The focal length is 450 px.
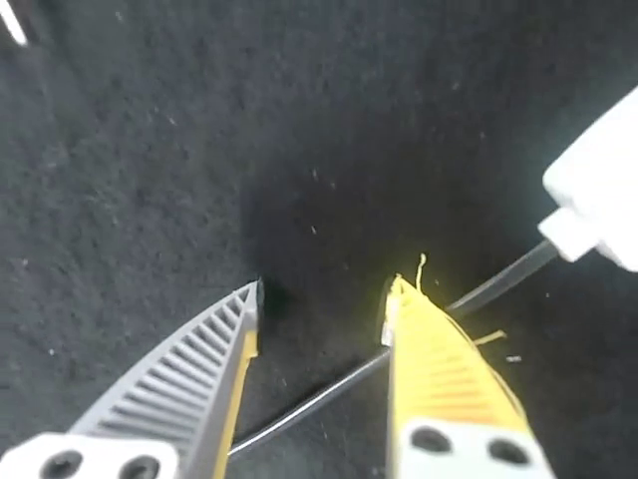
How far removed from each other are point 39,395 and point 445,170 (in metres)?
0.15

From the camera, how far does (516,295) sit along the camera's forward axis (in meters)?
0.13

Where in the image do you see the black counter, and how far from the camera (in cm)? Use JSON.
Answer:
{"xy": [151, 151], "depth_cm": 12.2}

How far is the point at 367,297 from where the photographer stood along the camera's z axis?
0.444 ft

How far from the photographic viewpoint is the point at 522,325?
0.14m

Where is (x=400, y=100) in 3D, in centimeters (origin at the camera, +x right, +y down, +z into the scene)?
(2.4, -3.4, 11.6)

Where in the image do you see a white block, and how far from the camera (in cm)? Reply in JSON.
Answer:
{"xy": [602, 195], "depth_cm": 10.9}

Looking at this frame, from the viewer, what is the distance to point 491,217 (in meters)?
0.13

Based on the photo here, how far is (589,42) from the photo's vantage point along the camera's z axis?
0.11m

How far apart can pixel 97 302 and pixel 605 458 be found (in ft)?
0.58

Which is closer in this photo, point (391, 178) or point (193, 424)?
point (193, 424)

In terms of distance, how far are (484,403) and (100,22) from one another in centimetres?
12.1

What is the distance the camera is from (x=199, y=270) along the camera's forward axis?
5.26 inches

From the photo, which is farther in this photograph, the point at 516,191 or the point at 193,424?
the point at 516,191

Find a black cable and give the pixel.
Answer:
(319, 399)

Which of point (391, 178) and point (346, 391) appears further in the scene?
point (346, 391)

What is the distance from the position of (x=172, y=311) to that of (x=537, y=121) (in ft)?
0.38

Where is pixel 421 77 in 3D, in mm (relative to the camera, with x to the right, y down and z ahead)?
(29, -39, 114)

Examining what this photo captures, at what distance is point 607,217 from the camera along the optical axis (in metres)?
0.11

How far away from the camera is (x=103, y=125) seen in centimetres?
12.0
